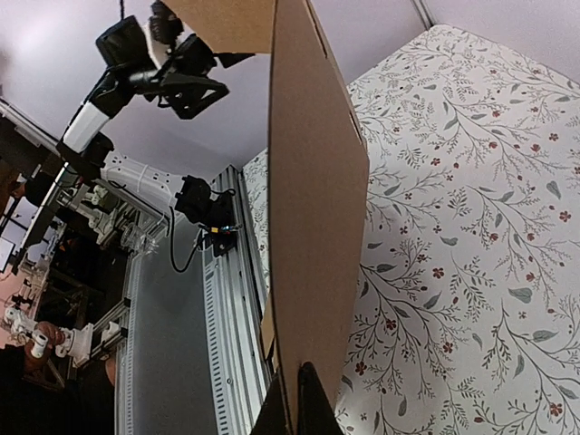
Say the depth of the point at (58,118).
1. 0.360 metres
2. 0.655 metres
2
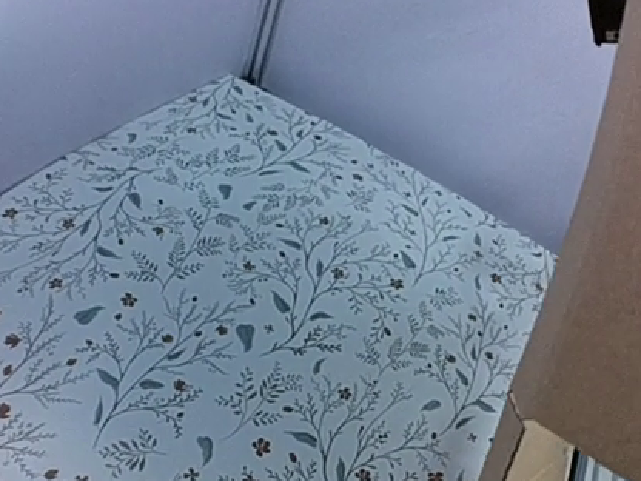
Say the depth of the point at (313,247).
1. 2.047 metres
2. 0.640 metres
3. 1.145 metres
2
